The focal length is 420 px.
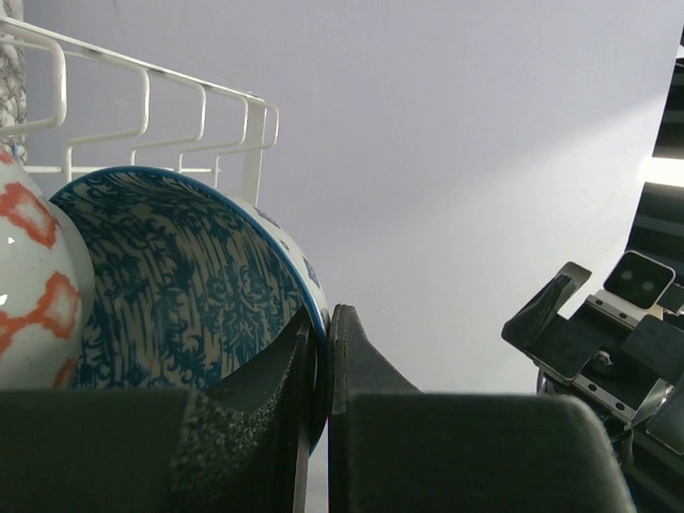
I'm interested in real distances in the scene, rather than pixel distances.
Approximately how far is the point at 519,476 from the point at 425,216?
2.103 feet

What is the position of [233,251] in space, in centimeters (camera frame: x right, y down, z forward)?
(-4.3, -0.4, 16.2)

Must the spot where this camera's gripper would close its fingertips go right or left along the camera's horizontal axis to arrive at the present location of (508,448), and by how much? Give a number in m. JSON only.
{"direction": "right", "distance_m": 0.019}

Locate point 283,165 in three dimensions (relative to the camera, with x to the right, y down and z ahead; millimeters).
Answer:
(-85, -133, 573)

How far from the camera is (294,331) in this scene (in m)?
0.114

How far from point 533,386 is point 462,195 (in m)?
0.435

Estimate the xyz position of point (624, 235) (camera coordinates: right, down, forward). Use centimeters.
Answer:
(53.4, -5.1, 79.5)

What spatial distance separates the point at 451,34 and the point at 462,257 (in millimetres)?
335

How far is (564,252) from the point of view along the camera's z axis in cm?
76.0

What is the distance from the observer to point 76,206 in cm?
14.8

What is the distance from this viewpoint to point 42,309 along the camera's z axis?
87 mm

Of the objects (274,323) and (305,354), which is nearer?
(305,354)

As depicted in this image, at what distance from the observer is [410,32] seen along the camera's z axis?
22.64 inches

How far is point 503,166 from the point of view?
67.2 centimetres

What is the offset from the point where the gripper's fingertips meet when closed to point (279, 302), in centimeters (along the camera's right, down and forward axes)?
(-1.8, -0.3, 0.8)

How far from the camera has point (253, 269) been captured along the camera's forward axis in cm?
16.0

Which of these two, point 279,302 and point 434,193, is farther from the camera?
point 434,193

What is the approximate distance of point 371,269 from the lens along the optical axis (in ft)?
2.143

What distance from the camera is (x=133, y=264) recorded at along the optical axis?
0.171 meters

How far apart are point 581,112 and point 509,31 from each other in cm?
19.2

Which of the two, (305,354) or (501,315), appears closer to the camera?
(305,354)

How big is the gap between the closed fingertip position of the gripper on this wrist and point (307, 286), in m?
0.032

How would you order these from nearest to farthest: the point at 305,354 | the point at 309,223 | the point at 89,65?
the point at 305,354 → the point at 89,65 → the point at 309,223

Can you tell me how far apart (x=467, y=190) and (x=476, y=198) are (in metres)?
0.021

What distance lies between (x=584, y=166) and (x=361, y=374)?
2.556 feet

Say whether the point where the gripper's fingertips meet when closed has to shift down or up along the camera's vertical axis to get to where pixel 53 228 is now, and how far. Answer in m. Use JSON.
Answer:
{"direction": "up", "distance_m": 0.026}

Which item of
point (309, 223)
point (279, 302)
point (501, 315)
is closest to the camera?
point (279, 302)
